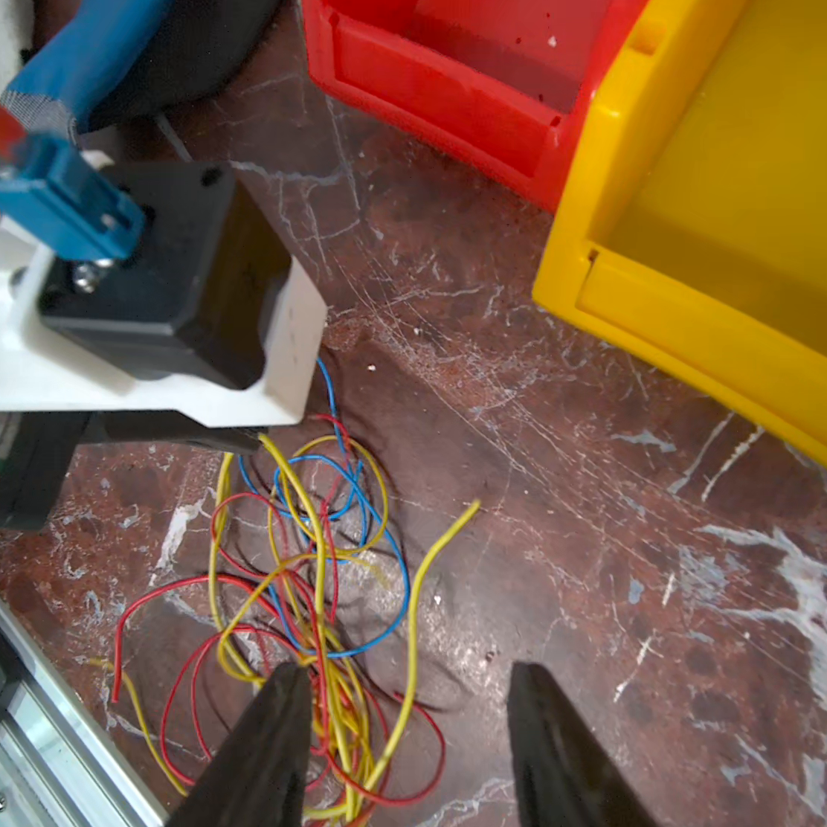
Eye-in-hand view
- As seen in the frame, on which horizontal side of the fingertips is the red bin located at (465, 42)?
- Right.
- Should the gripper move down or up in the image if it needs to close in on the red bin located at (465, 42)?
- Up.
